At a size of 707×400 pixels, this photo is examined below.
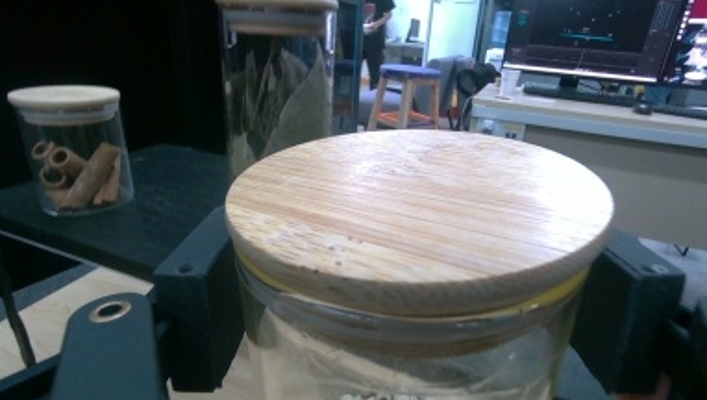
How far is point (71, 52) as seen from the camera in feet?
3.688

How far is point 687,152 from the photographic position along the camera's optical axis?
1.231 m

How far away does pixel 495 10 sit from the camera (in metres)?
3.629

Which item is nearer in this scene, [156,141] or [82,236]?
[82,236]

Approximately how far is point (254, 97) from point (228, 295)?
0.160 m

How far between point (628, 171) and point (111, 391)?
1.587m

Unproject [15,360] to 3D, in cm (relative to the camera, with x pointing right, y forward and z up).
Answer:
(-35.2, 42.8, -16.7)

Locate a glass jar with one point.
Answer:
[406,363]

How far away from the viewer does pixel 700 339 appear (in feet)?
0.194

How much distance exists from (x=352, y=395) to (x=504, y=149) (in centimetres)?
6.3

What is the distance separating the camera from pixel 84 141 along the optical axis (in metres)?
0.290

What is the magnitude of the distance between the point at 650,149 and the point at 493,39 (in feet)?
8.987

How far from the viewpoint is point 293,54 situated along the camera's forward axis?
0.215m

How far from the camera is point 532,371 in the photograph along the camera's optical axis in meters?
0.063

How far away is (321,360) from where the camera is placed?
0.060m

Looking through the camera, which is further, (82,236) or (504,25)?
(504,25)

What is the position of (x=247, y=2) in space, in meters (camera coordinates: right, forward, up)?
(-0.053, 0.200, 0.098)

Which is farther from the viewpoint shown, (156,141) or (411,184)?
(156,141)
